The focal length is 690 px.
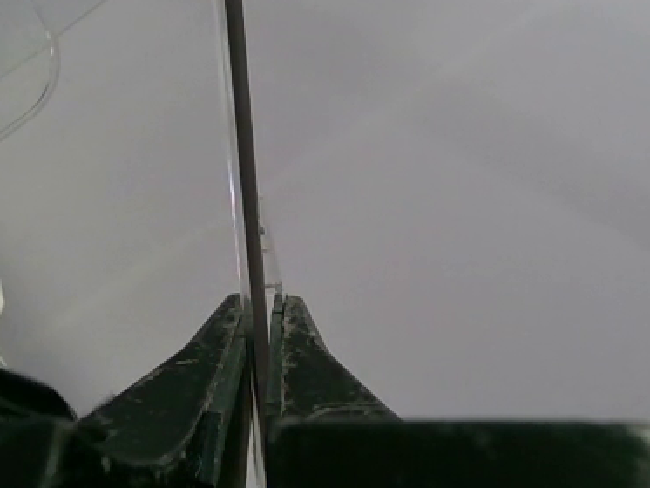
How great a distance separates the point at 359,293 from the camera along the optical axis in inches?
26.98

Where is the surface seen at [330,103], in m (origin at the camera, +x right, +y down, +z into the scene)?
(0.005, -0.138, 0.671)

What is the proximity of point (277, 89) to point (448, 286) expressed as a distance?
25.6cm

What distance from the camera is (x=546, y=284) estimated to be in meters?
0.66

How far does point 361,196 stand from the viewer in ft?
2.22

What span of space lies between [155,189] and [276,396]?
633mm

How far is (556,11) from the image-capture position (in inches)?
25.42

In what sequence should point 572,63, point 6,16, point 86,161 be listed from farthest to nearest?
point 86,161, point 572,63, point 6,16

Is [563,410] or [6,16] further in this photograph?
[563,410]

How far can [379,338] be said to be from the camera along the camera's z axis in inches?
27.06

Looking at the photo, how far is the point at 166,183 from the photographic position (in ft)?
2.27

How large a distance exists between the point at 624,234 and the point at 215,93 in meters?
0.41

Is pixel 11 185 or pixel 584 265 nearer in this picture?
pixel 584 265

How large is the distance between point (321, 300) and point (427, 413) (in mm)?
154

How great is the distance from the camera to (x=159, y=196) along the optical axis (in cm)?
69.4

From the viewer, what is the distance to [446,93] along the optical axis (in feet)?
2.17

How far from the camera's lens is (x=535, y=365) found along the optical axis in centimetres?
67.0

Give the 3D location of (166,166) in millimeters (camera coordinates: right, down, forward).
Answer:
(-162, -79, 691)

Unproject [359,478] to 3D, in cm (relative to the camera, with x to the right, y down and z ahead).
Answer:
(0.2, 1.1, 3.2)

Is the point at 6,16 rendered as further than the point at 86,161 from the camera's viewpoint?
No

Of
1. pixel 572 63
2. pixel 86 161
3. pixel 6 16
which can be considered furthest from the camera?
pixel 86 161

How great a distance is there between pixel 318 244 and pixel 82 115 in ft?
0.91

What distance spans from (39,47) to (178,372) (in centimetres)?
68.0
